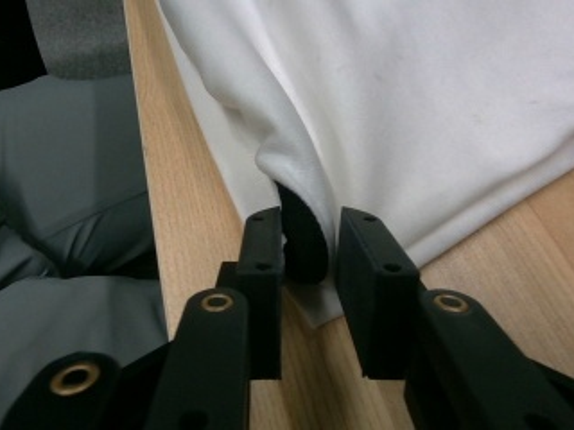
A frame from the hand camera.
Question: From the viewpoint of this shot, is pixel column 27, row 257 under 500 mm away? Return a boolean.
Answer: true

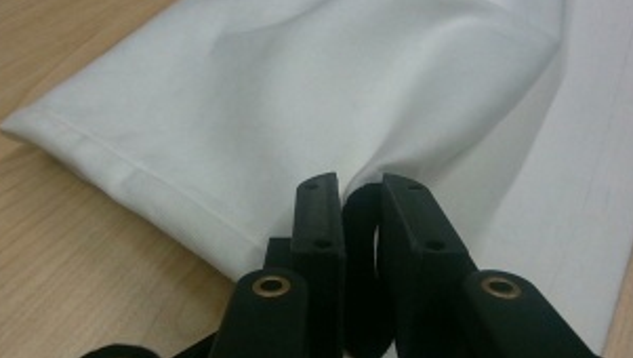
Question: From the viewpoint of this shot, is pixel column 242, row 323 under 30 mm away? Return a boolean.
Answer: false

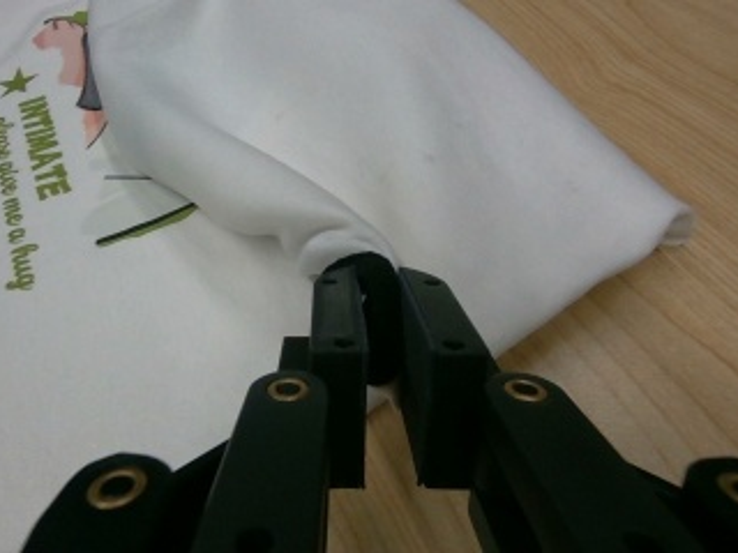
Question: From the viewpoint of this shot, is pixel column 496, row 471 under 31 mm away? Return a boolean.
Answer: false

